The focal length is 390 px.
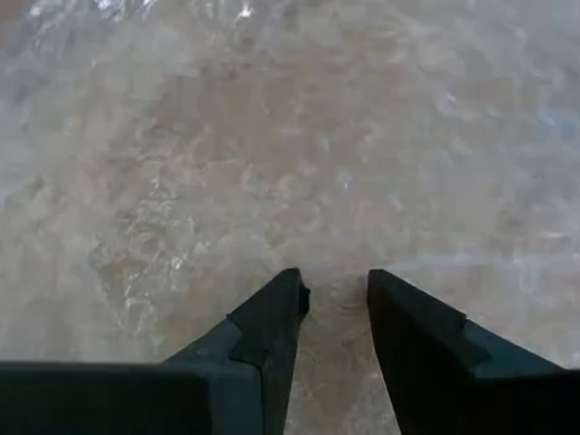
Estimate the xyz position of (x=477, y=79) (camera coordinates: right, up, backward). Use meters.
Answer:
(0.054, 0.040, -0.113)

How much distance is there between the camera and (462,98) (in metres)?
0.113

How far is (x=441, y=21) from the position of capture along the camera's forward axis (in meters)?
0.116

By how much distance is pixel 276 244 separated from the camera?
108 millimetres

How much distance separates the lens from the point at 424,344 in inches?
2.65

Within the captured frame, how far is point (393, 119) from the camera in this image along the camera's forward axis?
11.4 cm

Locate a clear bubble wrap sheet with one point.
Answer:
(256, 157)

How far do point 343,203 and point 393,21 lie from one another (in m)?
0.057

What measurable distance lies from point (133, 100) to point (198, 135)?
24 mm

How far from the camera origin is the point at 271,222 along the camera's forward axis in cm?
11.0

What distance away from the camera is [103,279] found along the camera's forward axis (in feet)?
0.348

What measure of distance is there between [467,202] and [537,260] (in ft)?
0.075

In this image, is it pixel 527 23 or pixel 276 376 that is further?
pixel 527 23

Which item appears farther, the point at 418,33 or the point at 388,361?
the point at 418,33

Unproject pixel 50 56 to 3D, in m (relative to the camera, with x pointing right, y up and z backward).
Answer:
(-0.074, 0.050, -0.119)

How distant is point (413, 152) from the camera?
0.367 ft

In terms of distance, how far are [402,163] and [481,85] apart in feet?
0.107

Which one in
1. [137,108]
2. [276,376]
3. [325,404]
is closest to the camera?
[276,376]
